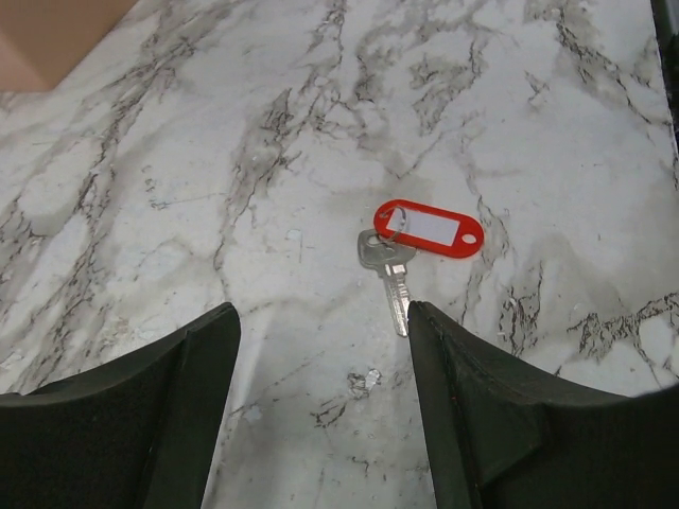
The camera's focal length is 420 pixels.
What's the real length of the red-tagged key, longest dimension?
About 4.9 centimetres, I think.
